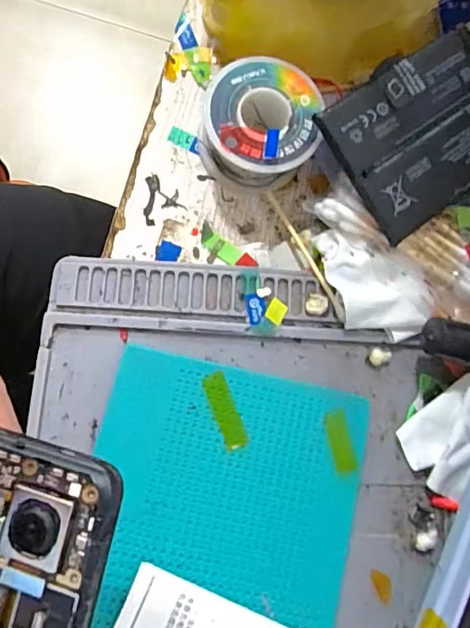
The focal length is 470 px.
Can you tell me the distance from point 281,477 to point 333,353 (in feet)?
0.19

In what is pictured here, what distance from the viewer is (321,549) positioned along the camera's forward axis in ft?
0.69

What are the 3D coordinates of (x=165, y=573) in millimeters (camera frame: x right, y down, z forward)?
(-28, 100, 196)

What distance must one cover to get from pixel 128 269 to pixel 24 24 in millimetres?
1067

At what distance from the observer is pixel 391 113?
20.2 cm

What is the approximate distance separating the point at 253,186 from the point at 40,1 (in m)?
1.08

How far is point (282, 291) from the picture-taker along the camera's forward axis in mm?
220

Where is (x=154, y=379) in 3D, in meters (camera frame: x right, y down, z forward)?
(-0.035, 0.027, 0.204)

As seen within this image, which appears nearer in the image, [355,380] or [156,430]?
[156,430]

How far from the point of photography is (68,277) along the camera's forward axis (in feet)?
0.69

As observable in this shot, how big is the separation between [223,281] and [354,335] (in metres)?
0.06

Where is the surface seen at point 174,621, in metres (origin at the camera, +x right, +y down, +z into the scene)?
(-0.024, 0.117, 0.195)

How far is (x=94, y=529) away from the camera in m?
0.12

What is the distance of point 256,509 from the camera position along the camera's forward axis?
20.7 centimetres

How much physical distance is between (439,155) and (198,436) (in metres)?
0.16

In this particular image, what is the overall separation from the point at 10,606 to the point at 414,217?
19.4 cm

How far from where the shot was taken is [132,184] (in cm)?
22.0

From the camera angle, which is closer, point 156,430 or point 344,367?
point 156,430

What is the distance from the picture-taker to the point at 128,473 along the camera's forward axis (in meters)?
0.20

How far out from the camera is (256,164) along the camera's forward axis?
0.20 m
